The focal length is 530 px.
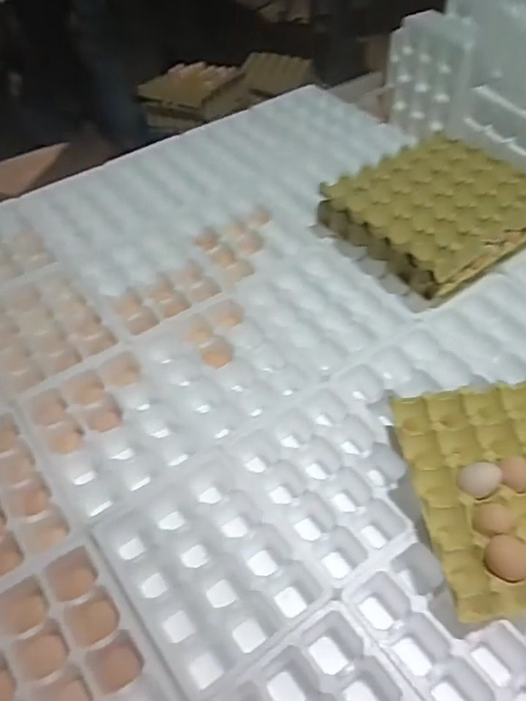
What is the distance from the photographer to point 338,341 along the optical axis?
2.717 feet

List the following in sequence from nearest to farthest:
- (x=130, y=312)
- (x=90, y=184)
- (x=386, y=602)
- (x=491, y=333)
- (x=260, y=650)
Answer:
(x=260, y=650), (x=386, y=602), (x=491, y=333), (x=130, y=312), (x=90, y=184)

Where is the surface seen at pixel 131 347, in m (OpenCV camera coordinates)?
(-0.198, -0.001, 0.830)

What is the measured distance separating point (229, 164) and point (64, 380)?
61.6 centimetres

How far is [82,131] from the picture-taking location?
234.9cm

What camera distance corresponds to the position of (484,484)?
1.947ft

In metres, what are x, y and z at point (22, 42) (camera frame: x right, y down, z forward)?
(-0.821, -1.044, 2.037)

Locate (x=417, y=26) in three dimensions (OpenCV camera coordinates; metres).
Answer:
(0.334, -0.682, 1.213)

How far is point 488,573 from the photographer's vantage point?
526 mm

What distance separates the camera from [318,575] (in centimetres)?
57.2

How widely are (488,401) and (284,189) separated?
2.006ft

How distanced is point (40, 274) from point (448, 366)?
2.355 feet

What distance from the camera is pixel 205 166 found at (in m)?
1.186

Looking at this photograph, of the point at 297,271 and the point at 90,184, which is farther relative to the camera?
the point at 90,184

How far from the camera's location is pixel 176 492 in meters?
0.718

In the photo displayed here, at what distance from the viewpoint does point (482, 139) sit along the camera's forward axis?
1.136m

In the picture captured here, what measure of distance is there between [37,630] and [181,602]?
0.160 meters

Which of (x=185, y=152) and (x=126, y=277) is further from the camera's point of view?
(x=185, y=152)

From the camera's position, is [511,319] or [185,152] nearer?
[511,319]

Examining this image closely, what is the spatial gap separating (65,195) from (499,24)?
0.892 m

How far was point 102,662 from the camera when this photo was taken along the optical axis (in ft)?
1.751

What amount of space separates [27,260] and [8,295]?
0.294ft

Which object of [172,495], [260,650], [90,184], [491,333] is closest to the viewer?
[260,650]
